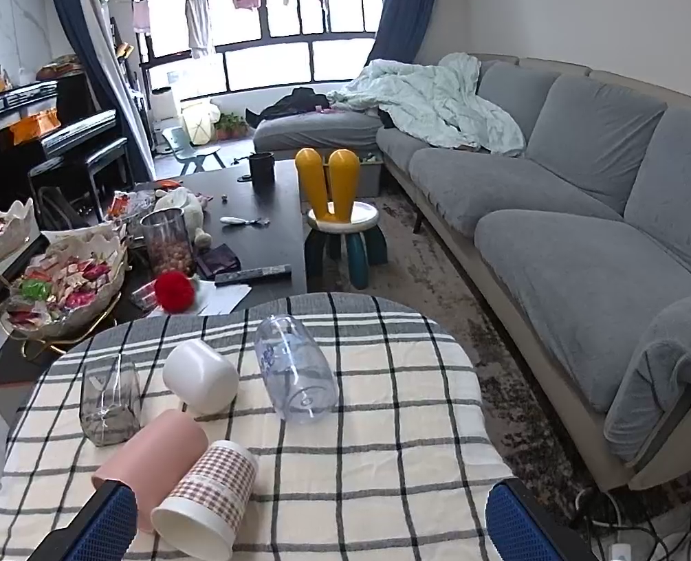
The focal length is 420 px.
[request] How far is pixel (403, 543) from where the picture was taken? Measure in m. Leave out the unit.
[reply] 0.31
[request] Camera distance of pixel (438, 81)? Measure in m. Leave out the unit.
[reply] 2.38
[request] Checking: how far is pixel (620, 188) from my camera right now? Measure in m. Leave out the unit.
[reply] 1.30
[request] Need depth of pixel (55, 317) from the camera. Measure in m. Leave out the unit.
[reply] 0.65
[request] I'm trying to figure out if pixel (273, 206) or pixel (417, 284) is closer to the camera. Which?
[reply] pixel (273, 206)
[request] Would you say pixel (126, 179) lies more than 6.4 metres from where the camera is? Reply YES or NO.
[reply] NO
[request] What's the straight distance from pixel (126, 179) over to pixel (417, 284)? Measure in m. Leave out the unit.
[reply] 2.63
